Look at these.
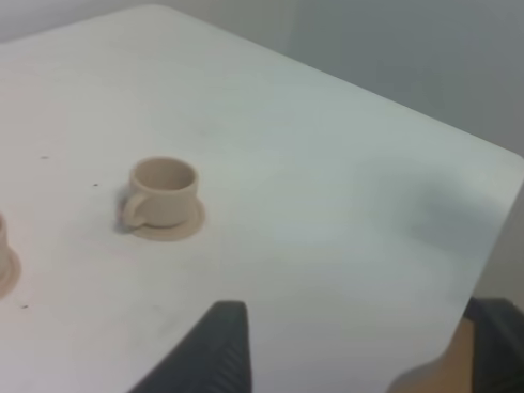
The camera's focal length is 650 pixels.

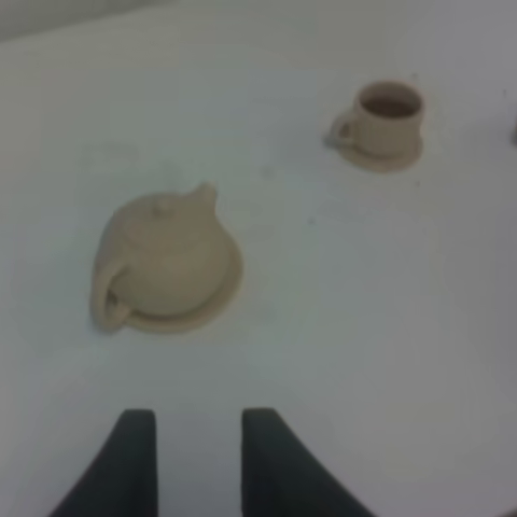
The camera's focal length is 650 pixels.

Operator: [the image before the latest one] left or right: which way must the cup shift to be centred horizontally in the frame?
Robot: Right
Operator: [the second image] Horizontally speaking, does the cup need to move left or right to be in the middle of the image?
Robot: Left
